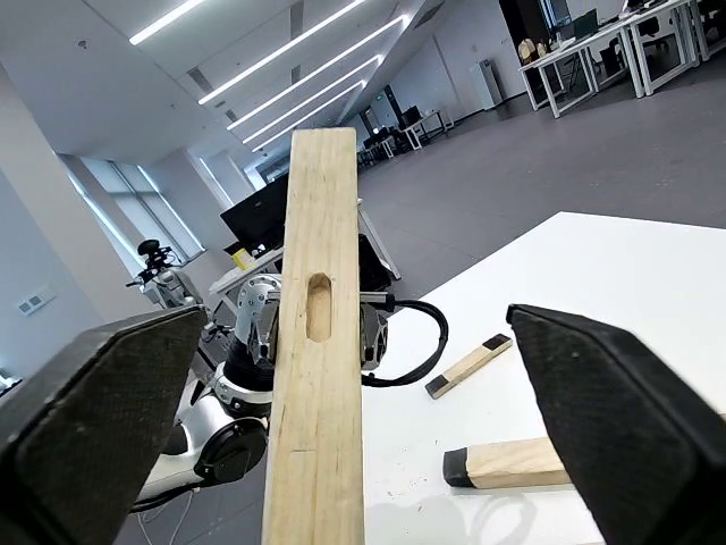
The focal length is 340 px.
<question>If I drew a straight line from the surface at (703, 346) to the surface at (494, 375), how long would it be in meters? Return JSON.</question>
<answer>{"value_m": 0.206}</answer>
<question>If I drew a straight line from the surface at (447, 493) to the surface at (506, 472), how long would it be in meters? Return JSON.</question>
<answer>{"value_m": 0.071}</answer>
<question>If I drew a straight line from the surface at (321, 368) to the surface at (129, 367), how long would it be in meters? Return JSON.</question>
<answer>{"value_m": 0.054}</answer>
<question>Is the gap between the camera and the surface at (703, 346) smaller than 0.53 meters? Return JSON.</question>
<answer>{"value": true}</answer>
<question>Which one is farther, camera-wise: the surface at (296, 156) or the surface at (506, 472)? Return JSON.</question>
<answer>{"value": "surface at (506, 472)"}</answer>
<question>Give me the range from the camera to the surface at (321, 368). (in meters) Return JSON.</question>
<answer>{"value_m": 0.110}</answer>
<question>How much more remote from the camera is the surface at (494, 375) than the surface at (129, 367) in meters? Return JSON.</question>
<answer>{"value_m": 0.380}</answer>
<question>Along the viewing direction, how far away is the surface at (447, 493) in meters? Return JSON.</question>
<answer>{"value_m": 0.353}</answer>
